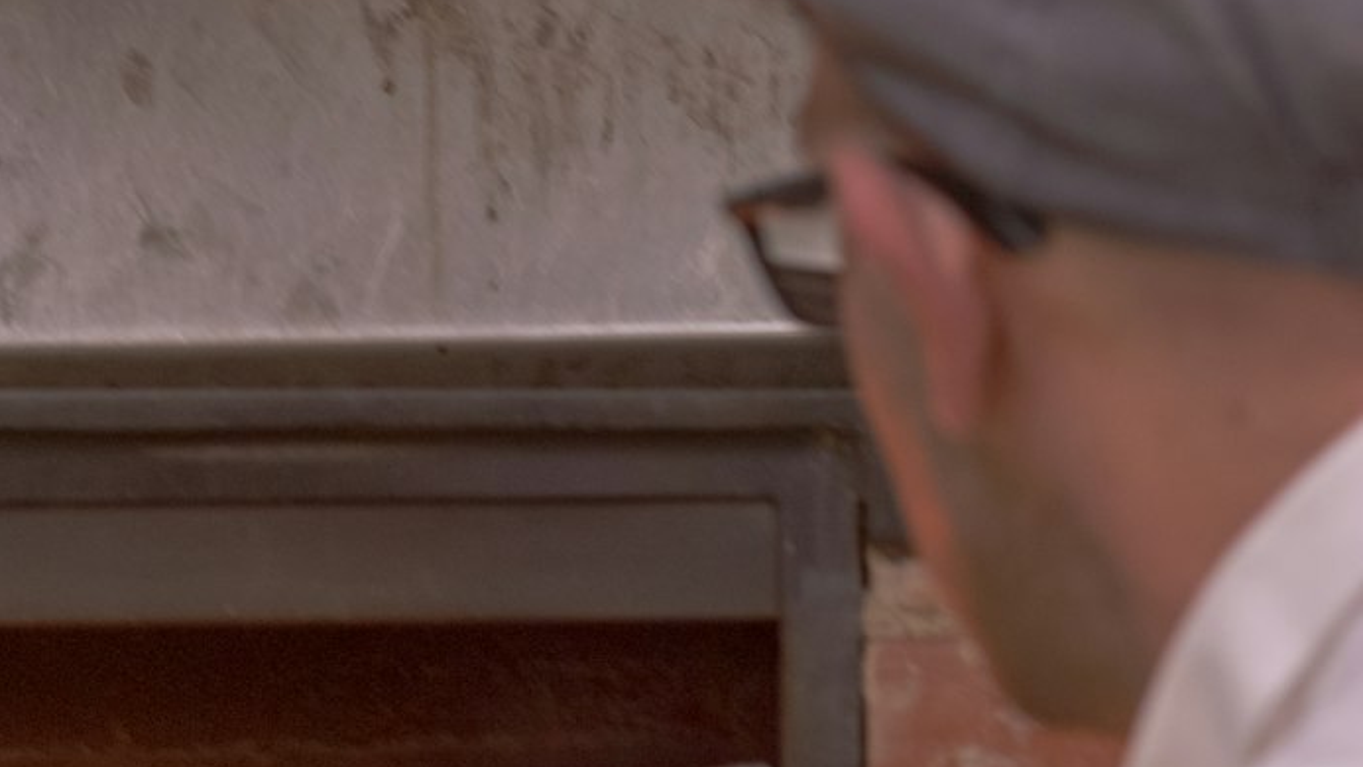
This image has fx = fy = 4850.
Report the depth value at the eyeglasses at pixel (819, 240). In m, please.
Approx. 1.687 m
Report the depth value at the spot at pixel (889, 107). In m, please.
Approx. 1.506 m
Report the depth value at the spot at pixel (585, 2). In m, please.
Approx. 2.052 m
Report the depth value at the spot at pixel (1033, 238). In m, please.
Approx. 1.493 m
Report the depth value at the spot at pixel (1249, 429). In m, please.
Approx. 1.468 m
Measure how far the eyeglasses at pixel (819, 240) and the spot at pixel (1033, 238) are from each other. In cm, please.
Approx. 20.2 cm
